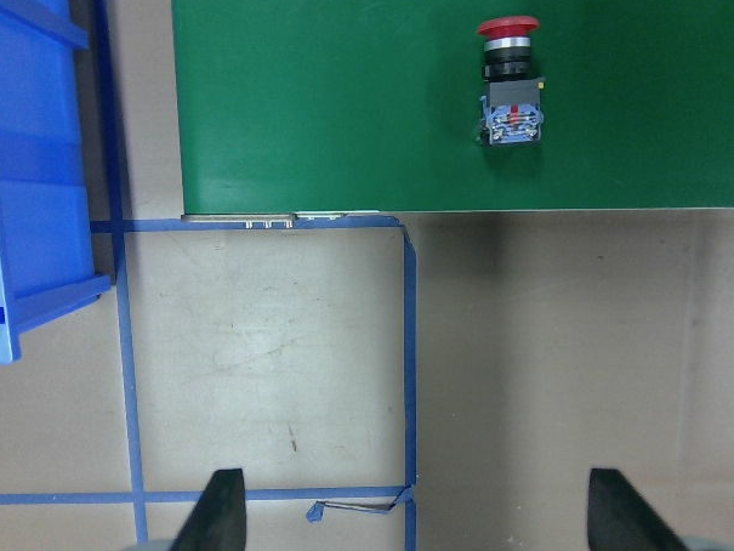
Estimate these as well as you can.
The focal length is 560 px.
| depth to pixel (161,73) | 446 mm. |
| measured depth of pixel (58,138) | 416 mm. |
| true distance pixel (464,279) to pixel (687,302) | 193 mm. |
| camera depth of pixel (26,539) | 503 mm. |
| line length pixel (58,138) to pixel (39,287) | 112 mm. |
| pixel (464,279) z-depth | 470 mm. |
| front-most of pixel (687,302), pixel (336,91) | Pixel (336,91). |
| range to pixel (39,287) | 384 mm. |
